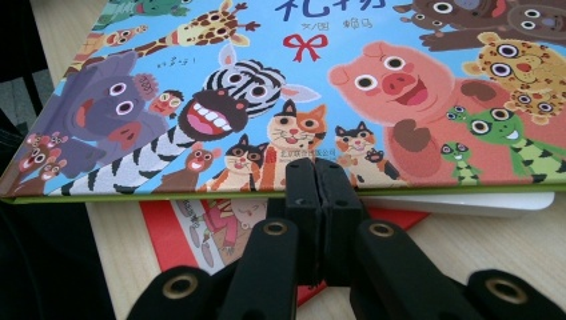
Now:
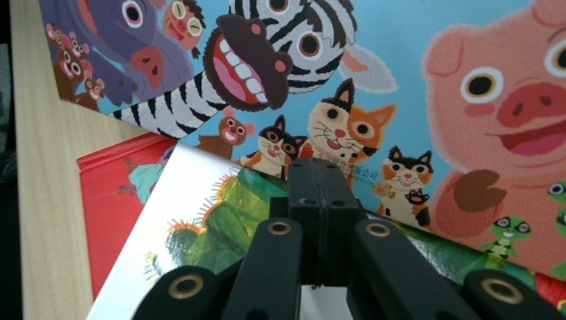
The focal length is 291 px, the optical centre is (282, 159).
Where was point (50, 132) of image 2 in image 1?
hidden
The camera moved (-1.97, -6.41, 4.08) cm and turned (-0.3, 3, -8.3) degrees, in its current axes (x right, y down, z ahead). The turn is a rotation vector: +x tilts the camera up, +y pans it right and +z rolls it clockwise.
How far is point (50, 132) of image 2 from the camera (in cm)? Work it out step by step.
In image 1: hidden, so can't triangulate
Depth by eye ≈ 16.6 cm
